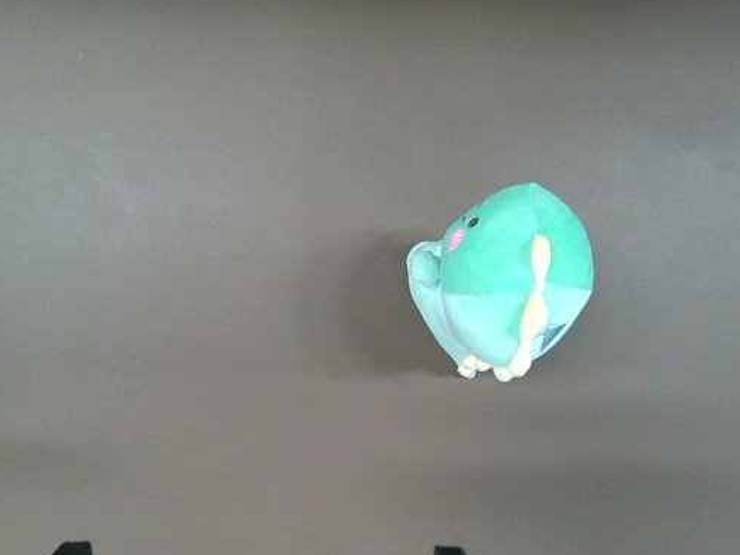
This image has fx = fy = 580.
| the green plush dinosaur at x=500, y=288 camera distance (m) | 0.385 |
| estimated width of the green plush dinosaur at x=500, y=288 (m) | 0.110 |
